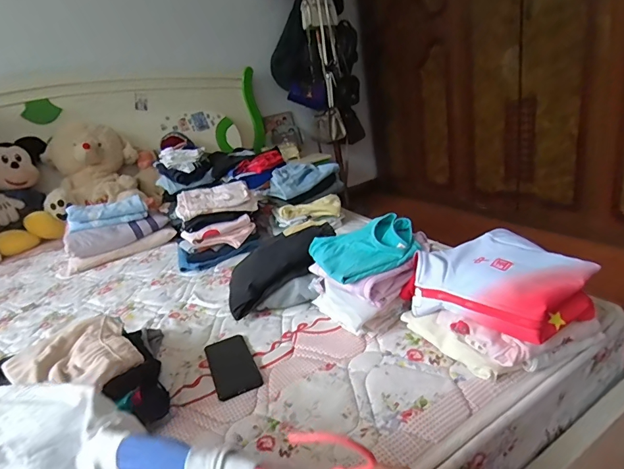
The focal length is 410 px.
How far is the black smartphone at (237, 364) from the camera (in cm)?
76.2
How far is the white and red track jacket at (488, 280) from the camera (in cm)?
75.5
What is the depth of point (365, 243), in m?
0.82
